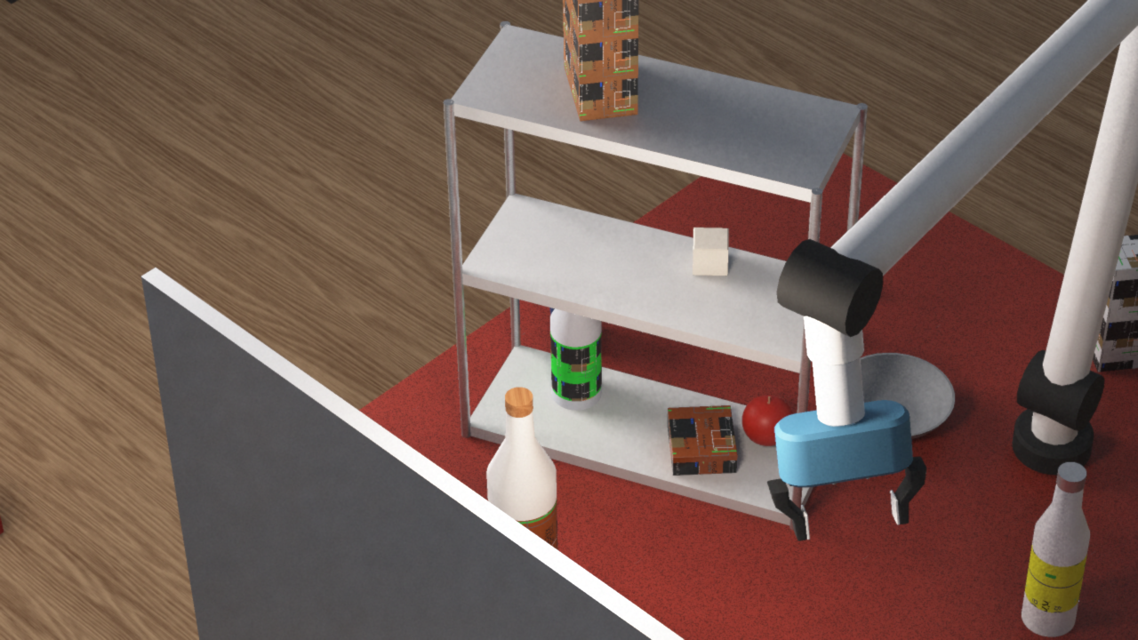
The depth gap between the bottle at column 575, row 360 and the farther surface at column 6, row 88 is 7.0 ft.
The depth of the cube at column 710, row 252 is 9.7 ft.
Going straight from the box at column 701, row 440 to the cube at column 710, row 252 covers 0.8 ft.
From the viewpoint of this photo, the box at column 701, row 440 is 10.1 ft away.
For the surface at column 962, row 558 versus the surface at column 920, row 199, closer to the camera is the surface at column 920, row 199.
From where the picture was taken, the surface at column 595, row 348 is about 10.2 ft away.
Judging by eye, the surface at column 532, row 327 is 10.9 ft from the camera.
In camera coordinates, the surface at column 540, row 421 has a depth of 10.4 ft.
